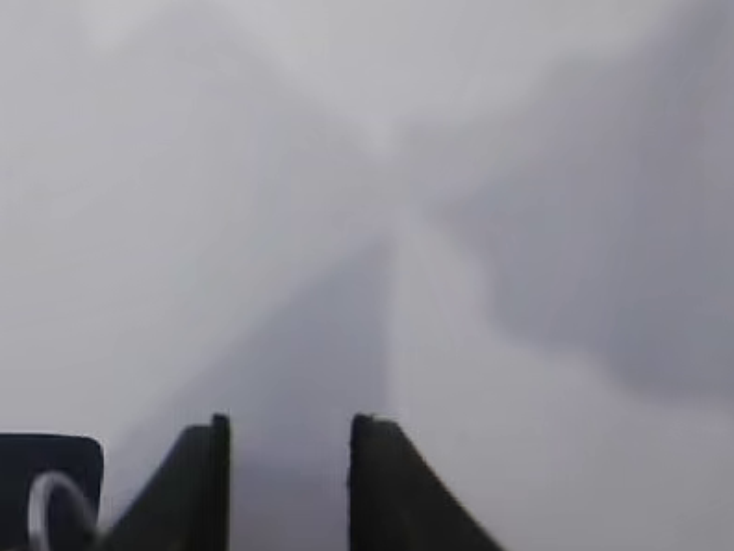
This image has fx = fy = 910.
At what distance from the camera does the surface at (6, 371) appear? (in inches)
12.6 inches

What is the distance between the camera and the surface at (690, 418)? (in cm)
20.9 centimetres

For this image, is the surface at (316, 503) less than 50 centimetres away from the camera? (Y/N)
Y

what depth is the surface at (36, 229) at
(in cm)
34.2 centimetres

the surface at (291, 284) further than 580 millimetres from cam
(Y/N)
N

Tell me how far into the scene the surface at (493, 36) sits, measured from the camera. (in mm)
272 millimetres

